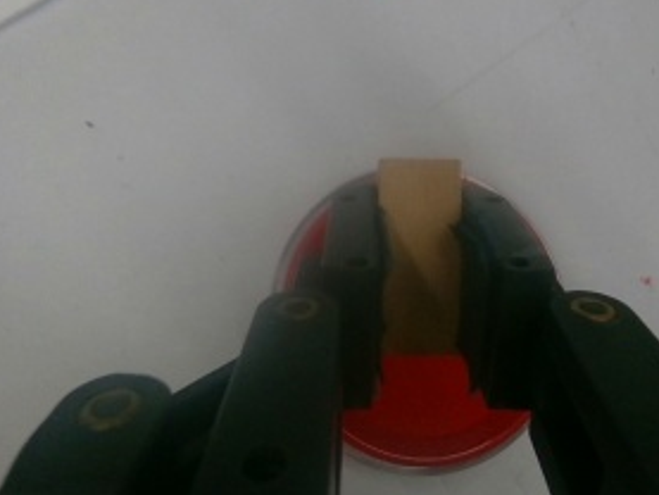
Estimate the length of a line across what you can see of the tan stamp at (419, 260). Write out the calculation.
True size ≈ 3.6 cm
Edges: (419, 160), (419, 353)
Size in the image = 353 - 160 = 193 px
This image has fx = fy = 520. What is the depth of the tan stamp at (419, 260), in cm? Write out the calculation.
Distance from the camera = focal length × true size / size in the image = 520 × 3.6 / 193 = 9.7 cm
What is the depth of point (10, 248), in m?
0.133
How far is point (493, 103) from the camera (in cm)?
16.4
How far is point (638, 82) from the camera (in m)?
0.175
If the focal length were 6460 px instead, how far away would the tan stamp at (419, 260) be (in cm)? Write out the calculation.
Distance from the camera = focal length × true size / size in the image = 6460 × 3.6 / 193 = 120.5 cm
